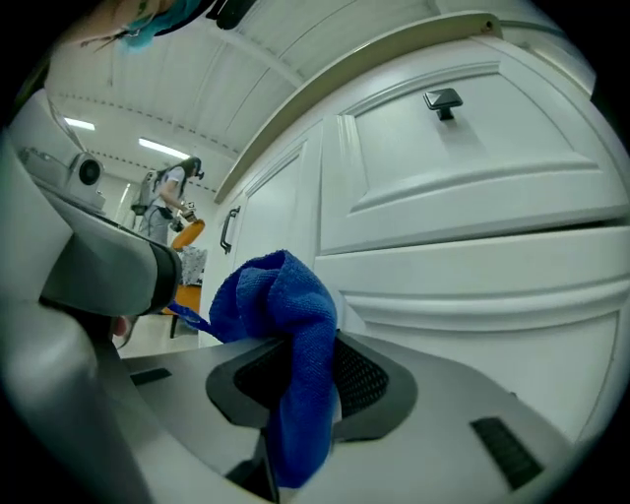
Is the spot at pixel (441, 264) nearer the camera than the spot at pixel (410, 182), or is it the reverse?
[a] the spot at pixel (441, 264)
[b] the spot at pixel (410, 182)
a
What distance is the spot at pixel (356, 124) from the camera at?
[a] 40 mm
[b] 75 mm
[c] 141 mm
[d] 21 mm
c
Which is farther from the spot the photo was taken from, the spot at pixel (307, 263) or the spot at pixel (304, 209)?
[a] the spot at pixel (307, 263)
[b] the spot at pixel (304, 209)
b
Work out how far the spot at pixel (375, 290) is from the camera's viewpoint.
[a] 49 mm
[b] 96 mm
b
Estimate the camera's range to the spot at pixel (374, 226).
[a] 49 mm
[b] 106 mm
b
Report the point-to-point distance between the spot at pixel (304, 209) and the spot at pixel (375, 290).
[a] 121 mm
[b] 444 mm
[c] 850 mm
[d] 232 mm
a
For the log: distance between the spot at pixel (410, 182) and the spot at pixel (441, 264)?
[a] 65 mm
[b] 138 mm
a
